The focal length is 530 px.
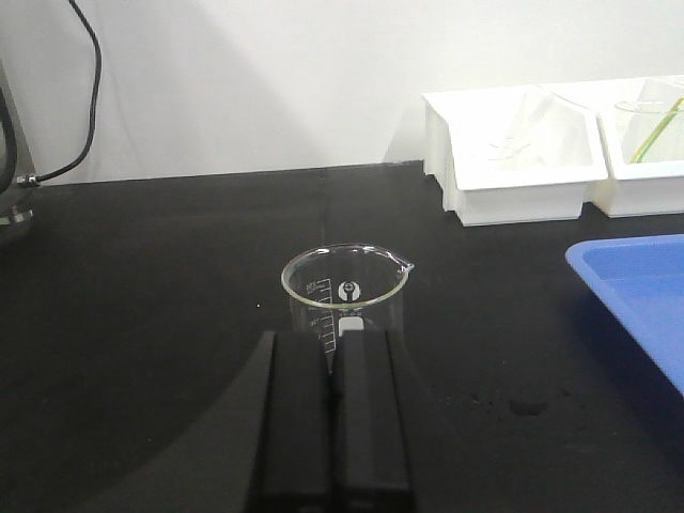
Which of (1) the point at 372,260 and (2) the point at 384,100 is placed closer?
(1) the point at 372,260

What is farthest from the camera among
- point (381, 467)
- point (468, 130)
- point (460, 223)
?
point (468, 130)

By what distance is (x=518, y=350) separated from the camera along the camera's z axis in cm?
39.6

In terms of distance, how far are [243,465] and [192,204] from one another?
66.9cm

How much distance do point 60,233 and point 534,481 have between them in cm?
59.0

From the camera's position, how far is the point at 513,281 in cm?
48.2

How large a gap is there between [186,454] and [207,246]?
1.750 feet

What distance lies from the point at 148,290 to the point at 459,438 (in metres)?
0.33

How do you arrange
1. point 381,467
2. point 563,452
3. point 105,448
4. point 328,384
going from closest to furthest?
point 381,467 → point 328,384 → point 563,452 → point 105,448

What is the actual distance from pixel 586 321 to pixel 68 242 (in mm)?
556

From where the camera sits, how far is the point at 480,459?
0.31 meters

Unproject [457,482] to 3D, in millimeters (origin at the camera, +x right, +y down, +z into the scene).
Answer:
(17, 32, 70)

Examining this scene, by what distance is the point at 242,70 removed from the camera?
767 millimetres

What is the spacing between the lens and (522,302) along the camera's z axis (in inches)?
17.82

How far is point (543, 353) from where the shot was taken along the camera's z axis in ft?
1.28

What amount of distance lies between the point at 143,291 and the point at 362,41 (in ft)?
1.53

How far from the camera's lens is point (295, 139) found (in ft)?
2.66

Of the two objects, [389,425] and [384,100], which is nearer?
[389,425]

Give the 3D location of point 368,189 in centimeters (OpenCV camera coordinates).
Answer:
(5.5, -6.5, 72.0)

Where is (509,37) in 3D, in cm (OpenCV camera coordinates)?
(25.7, -28.4, 75.4)

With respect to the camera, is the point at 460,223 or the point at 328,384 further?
the point at 460,223

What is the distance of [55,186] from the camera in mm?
826

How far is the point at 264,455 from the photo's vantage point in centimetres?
7.8
